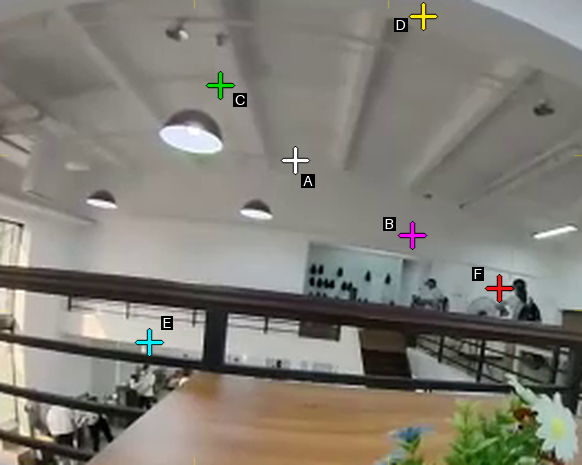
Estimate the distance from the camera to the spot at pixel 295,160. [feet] The camera is 21.6 ft from the spot at pixel 295,160.
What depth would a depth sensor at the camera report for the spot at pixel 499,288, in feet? The spot at pixel 499,288 sits about 16.4 ft away.
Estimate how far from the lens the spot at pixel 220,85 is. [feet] About 15.0 ft from the camera.
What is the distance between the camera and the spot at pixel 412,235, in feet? Estimated at 20.5 ft.
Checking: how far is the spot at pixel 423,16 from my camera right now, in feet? Roughly 3.9 ft.
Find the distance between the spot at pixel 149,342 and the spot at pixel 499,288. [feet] It's about 21.8 ft.
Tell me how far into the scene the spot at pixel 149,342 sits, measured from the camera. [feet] I'd say 20.9 ft.
